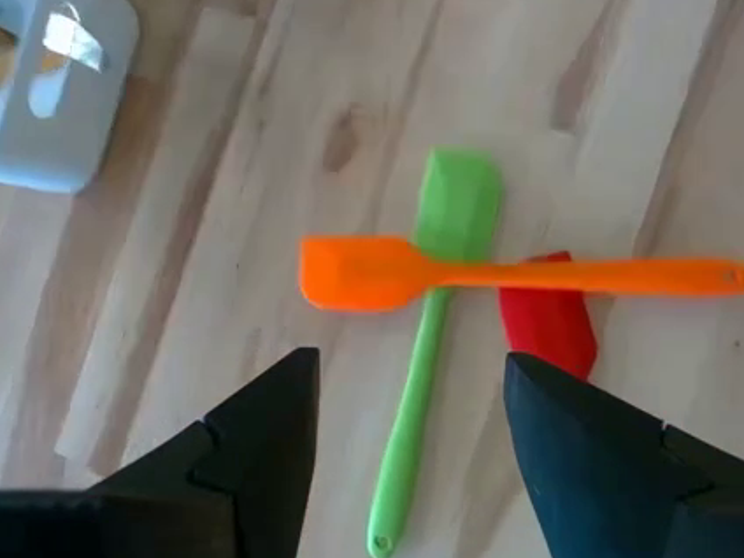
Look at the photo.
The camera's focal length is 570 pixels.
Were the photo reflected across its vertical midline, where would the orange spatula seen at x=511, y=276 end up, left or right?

left

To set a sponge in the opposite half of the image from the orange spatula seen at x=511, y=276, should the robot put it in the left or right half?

left

